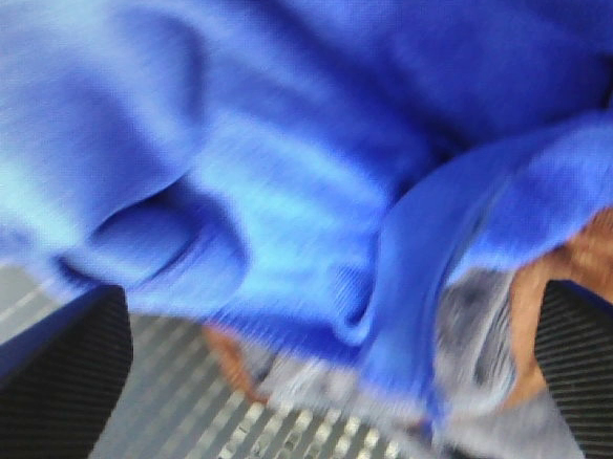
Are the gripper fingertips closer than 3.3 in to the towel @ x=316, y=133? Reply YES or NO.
YES
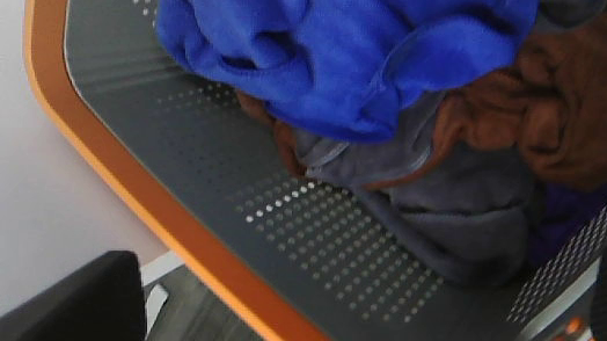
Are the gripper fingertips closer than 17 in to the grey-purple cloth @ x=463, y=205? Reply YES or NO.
YES
